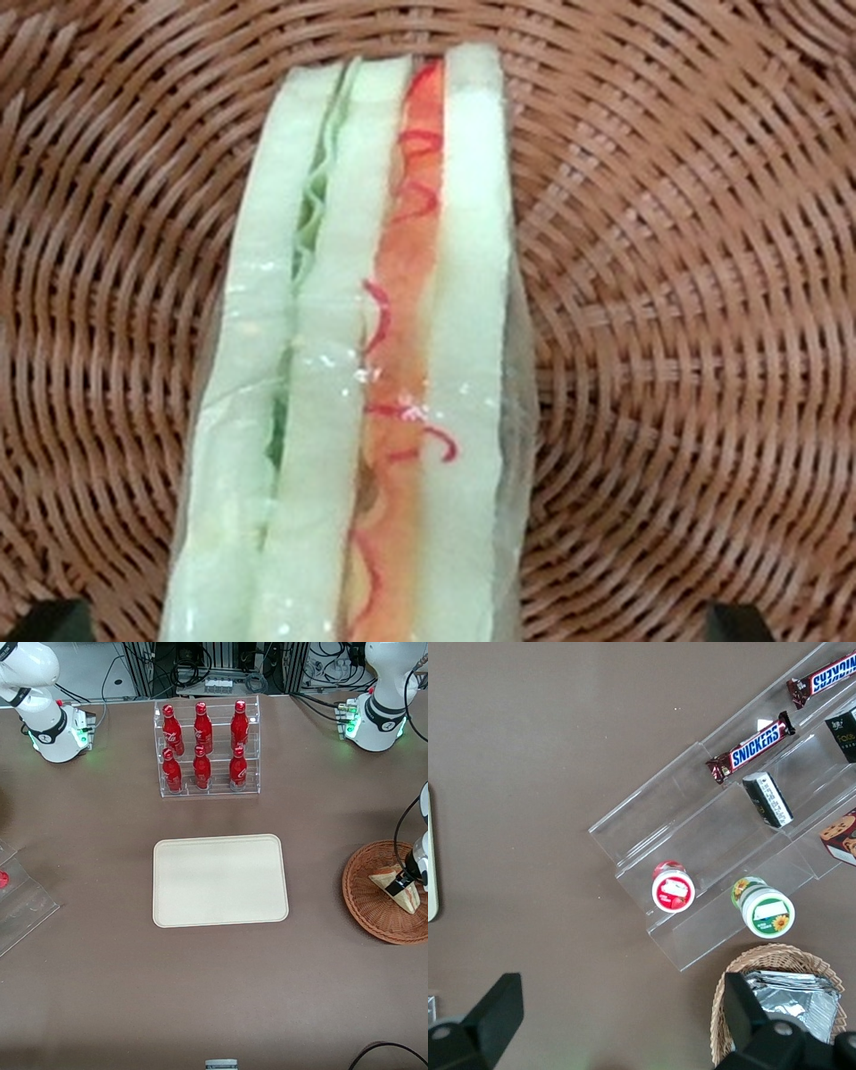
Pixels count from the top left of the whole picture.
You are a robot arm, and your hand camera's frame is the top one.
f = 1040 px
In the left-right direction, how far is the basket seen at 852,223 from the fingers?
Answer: right 9.6 centimetres
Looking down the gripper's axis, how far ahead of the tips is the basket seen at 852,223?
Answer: about 7.9 centimetres
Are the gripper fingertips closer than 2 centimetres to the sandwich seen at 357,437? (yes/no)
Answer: no
